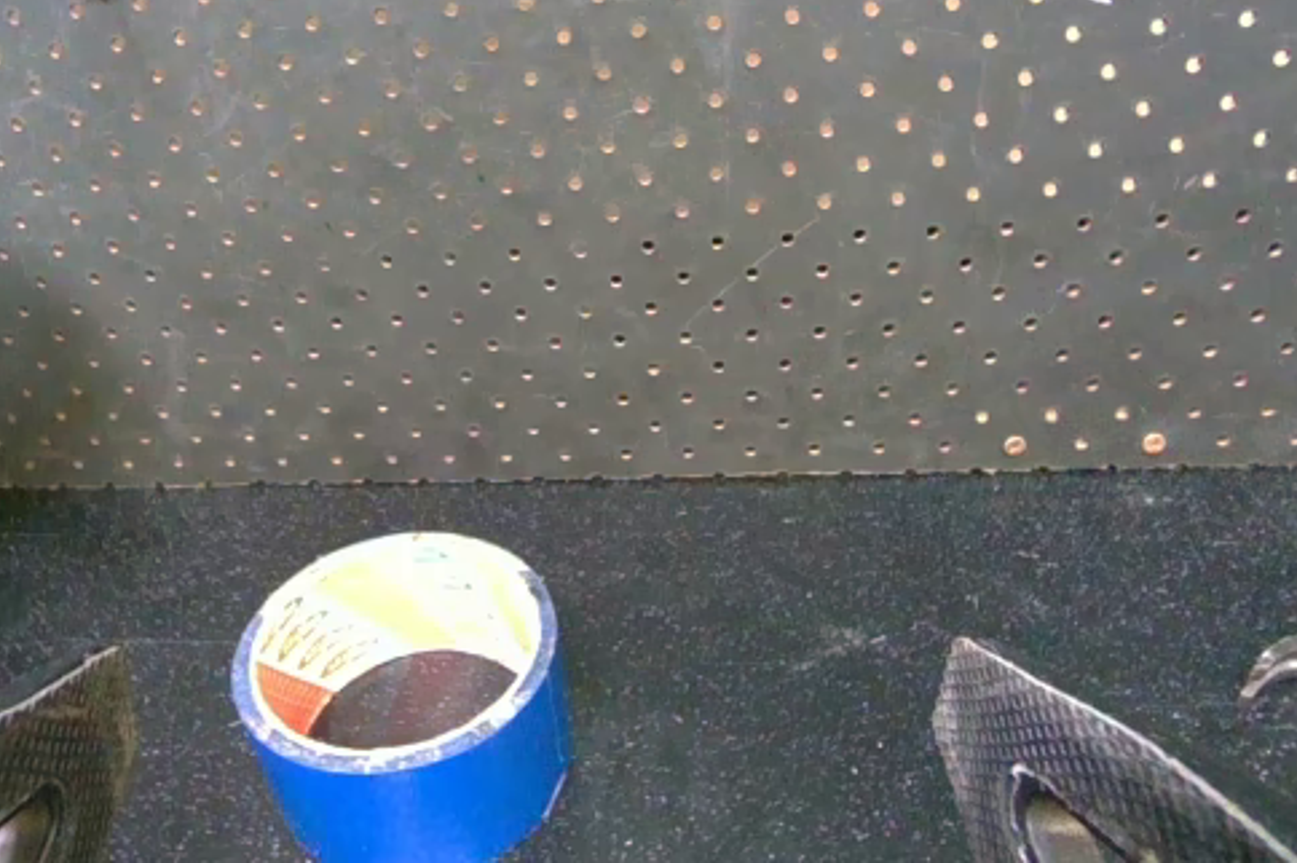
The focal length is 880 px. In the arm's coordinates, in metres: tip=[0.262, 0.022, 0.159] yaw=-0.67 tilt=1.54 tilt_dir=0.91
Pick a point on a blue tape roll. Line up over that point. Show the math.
Blue tape roll: pixel (448, 797)
Spot straight below the gripper: below the picture
Error right in the picture ≈ -0.036 m
Error up in the picture ≈ 0.066 m
Picture right, in the arm's axes = (cos(yaw), sin(yaw)) = (cos(-0.67), sin(-0.67)) = (0.784, -0.621)
Picture up, in the arm's axes = (-sin(yaw), cos(yaw)) = (0.621, 0.784)
Move = error right × picture right + error up × picture up = -0.036 × (0.784, -0.621) + 0.066 × (0.621, 0.784) = (0.013, 0.074) m
Goal = tip + move = (0.262, 0.022) + (0.013, 0.074) = (0.275, 0.096) m
Length of the move = √(0.013² + 0.074²) = 0.075 m
Already lined up (within 0.02 m)? 0.075 ≥ 0.02, so no
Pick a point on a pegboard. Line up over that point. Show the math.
Pegboard: pixel (775, 183)
Spot straight below the gripper: below the picture
Error right in the picture ≈ 0.077 m
Error up in the picture ≈ 0.237 m
Picture right, in the arm's axes = (cos(yaw), sin(yaw)) = (cos(-0.67), sin(-0.67)) = (0.784, -0.621)
Picture up, in the arm's axes = (-sin(yaw), cos(yaw)) = (0.621, 0.784)
Move = error right × picture right + error up × picture up = 0.077 × (0.784, -0.621) + 0.237 × (0.621, 0.784) = (0.208, 0.138) m
Goal = tip + move = (0.262, 0.022) + (0.208, 0.138) = (0.470, 0.160) m
Length of the move = √(0.208² + 0.138²) = 0.250 m
Already lined up (within 0.02 m)? 0.250 ≥ 0.02, so no
